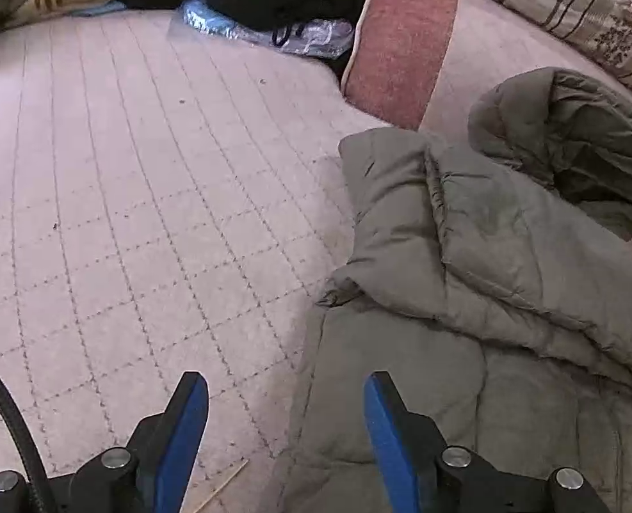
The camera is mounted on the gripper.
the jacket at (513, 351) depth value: 23.1 cm.
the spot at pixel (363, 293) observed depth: 23.3 cm.
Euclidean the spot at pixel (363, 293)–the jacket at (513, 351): 10.9 cm.
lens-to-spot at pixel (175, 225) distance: 25.7 cm.
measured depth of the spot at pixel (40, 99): 30.2 cm.
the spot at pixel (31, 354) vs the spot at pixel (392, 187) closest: The spot at pixel (31, 354).
